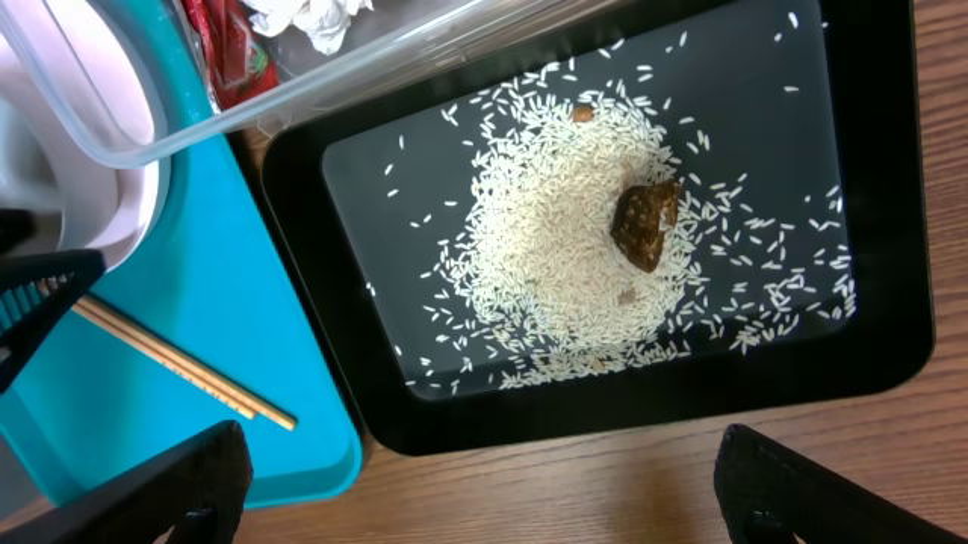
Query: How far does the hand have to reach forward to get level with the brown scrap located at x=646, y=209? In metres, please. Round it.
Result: 0.14 m.
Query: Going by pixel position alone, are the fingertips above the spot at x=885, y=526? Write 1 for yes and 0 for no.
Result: 1.
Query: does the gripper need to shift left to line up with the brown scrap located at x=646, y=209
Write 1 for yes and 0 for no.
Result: 0
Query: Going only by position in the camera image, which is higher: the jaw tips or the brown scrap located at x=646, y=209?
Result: The brown scrap located at x=646, y=209.
